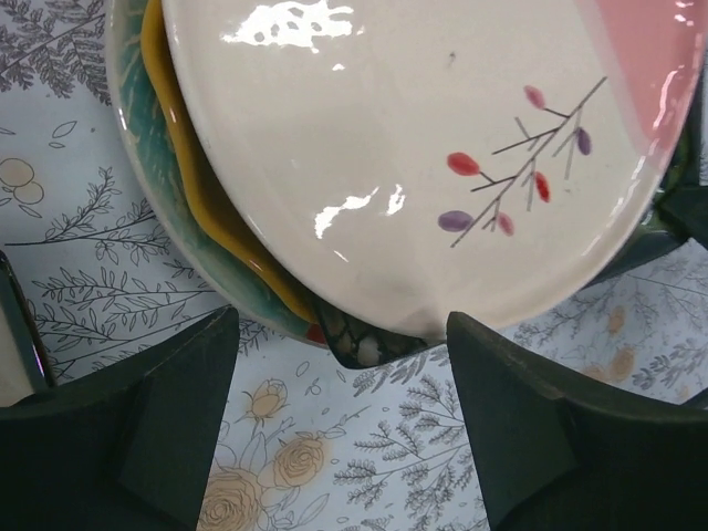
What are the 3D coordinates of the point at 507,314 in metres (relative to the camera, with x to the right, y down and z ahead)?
(0.063, 0.018, 0.168)

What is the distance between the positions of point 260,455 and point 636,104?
0.736 feet

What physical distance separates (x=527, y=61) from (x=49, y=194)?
177mm

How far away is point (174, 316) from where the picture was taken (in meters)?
0.178

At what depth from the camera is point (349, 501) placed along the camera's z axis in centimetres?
23.2

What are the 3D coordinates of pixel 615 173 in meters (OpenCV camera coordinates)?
(0.112, -0.040, 0.178)

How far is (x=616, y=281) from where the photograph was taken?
307 millimetres

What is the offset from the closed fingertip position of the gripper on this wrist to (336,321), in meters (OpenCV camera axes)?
(-0.002, 0.000, 0.000)

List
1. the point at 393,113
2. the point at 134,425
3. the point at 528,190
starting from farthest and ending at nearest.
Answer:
the point at 528,190 > the point at 393,113 > the point at 134,425

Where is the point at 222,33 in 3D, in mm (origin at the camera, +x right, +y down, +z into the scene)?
(-30, -59, 107)

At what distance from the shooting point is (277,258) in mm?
125

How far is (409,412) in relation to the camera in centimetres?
24.1

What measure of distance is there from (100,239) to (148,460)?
10.7 cm

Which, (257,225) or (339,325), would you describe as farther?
(339,325)

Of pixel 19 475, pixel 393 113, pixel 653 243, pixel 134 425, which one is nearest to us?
pixel 19 475

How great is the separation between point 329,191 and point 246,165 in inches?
1.04

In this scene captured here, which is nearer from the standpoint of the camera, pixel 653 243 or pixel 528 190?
pixel 528 190

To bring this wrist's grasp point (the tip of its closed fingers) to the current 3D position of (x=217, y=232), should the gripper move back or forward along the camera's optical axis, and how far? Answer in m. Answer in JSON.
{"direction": "back", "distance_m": 0.024}

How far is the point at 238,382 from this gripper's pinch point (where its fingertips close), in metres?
0.073

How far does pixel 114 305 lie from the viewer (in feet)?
0.549

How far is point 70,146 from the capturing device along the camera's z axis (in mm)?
153

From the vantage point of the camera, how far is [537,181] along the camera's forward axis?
0.545 feet

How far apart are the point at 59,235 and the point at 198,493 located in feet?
0.348

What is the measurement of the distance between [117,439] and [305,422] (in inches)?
5.87

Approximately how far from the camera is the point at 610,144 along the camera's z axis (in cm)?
17.5

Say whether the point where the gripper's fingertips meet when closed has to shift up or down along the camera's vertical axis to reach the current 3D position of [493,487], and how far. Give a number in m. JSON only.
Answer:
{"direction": "down", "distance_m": 0.035}
